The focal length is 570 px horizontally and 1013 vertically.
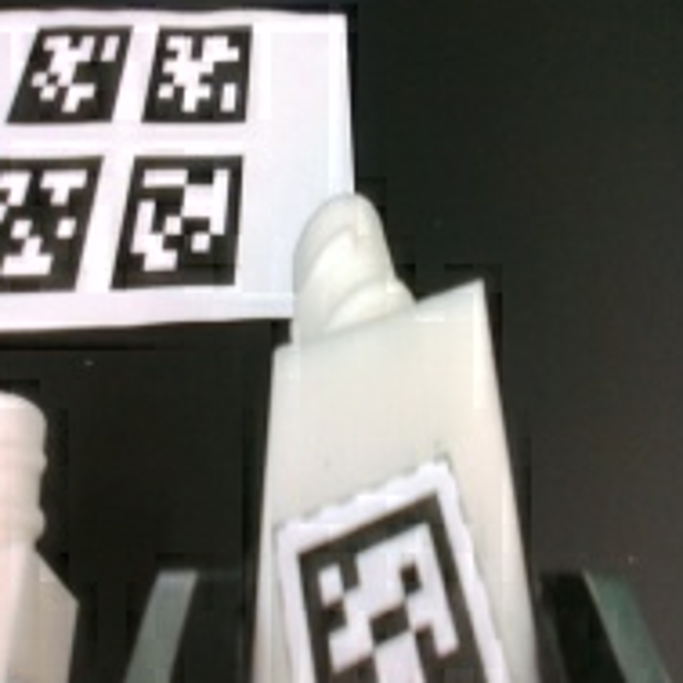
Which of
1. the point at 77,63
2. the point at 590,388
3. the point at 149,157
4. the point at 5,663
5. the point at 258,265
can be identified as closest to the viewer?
the point at 5,663

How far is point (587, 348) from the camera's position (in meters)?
0.218

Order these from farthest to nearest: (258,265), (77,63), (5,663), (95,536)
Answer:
(77,63)
(258,265)
(95,536)
(5,663)

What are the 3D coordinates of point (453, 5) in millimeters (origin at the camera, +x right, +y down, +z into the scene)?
(64, -107, 320)

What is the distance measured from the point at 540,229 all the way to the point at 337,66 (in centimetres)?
11.3

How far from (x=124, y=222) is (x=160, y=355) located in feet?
0.158

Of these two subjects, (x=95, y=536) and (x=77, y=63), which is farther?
(x=77, y=63)

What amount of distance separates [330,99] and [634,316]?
0.148 meters

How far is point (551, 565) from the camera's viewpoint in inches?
7.16

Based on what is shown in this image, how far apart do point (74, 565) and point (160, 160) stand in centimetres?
11.5

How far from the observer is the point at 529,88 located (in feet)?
0.942

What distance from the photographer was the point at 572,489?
0.193 m

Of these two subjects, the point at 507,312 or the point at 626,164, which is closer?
the point at 507,312

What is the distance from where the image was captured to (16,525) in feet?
0.519

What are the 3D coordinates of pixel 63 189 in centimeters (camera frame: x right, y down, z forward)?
(-12.0, -3.7, 25.1)

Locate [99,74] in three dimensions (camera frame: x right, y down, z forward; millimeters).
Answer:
(-120, -75, 287)

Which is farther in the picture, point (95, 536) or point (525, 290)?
point (525, 290)

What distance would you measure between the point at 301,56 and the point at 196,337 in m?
0.119

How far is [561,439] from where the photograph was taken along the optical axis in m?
0.201

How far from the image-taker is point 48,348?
21.6 cm

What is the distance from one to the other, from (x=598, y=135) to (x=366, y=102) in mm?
113

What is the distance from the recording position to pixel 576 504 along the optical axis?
191mm

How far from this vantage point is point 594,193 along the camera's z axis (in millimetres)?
254
